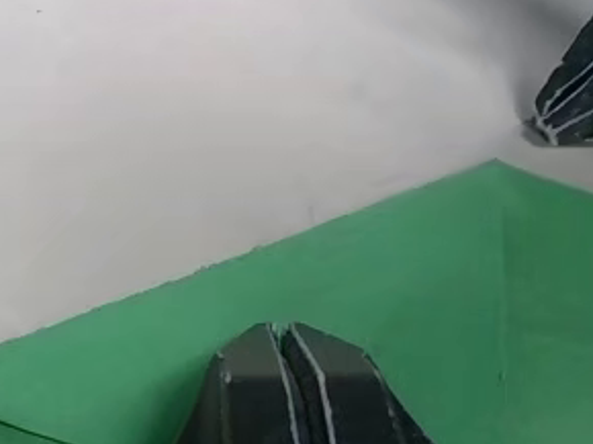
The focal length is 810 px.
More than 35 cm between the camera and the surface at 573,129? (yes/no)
no
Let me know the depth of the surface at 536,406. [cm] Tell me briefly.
It's about 10.2 cm away.
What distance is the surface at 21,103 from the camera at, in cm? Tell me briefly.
About 12.1 cm from the camera.
